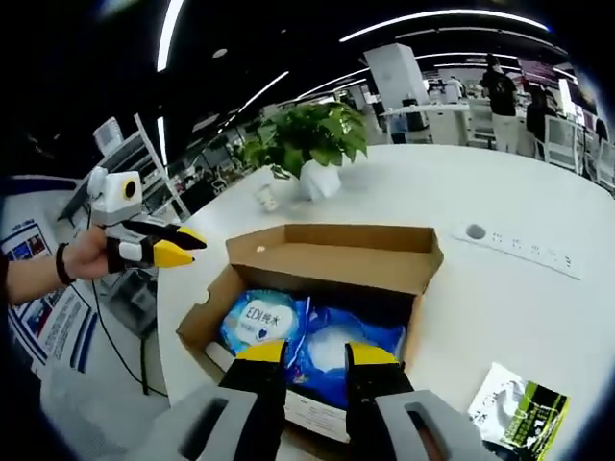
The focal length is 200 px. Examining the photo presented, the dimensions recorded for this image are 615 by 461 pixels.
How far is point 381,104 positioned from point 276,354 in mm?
5933

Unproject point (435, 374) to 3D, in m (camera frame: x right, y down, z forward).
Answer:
(0.131, 0.139, 0.162)

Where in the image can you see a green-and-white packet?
(519, 403)

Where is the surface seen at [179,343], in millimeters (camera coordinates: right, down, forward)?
(-299, 210, 336)

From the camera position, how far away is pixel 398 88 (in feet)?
11.922

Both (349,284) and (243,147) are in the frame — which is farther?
(243,147)

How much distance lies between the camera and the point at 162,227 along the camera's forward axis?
0.719 feet

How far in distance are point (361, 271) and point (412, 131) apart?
4.771 metres

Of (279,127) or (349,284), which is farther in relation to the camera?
(279,127)

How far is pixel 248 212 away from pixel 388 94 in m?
5.368

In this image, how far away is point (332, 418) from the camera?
12.3 cm

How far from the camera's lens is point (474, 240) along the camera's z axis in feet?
0.902

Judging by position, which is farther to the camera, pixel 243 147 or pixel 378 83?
pixel 378 83

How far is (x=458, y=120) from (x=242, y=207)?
3.033m

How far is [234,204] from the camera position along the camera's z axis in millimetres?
1006

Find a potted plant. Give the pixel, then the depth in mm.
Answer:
(312, 140), 483 mm

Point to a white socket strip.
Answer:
[524,248]

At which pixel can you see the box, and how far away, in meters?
[207,322], 0.276 meters

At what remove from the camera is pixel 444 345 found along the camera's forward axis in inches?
7.22

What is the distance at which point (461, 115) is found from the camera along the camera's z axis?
6.296 feet

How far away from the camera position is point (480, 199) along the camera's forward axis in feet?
1.122
